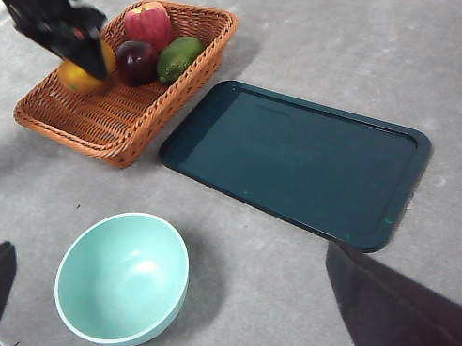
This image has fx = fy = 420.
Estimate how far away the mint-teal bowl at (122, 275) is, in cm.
38.5
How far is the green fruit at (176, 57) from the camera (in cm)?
59.0
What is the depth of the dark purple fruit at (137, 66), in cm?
56.3
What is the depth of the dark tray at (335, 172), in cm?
47.2
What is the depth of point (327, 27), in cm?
61.8
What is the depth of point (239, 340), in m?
0.360
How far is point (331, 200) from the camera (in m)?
0.425
